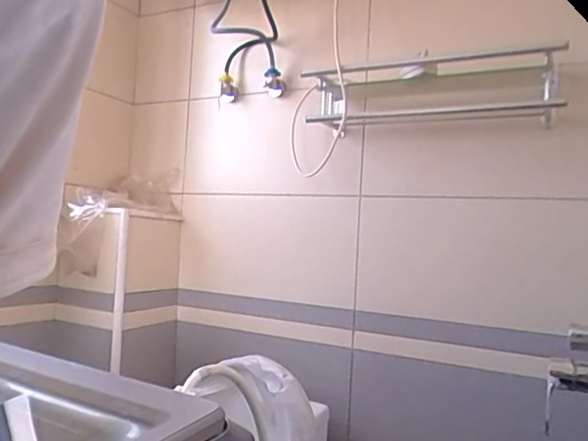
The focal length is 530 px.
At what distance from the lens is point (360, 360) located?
1370 millimetres

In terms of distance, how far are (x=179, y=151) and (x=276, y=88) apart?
0.39 metres

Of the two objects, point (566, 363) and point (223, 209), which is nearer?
point (566, 363)

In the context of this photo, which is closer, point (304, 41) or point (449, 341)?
point (449, 341)

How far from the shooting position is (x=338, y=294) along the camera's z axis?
1.41 meters

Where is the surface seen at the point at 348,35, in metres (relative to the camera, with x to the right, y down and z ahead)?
(0.149, -0.504, 1.441)

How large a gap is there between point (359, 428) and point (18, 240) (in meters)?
1.31

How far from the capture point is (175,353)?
1570 mm

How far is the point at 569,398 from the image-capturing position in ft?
3.44

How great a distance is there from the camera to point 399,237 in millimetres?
1389

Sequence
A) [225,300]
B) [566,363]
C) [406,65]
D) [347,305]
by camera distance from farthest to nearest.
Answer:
[225,300]
[347,305]
[406,65]
[566,363]

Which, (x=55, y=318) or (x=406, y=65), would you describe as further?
(x=55, y=318)

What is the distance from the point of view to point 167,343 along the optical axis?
1577 millimetres

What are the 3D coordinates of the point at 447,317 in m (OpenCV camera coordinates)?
(0.376, 0.238, 1.301)

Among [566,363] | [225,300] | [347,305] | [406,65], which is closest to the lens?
[566,363]

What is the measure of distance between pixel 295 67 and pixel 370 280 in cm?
61.3

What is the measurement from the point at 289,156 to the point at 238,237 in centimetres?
29.2

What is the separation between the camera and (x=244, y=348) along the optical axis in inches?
60.26

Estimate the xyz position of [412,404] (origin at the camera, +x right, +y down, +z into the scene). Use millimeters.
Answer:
(302, 471, 1353)

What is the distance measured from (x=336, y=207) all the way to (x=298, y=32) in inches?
19.31

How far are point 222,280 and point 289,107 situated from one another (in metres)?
0.54

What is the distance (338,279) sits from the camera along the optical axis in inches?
55.74

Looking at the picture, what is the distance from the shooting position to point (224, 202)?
1598mm
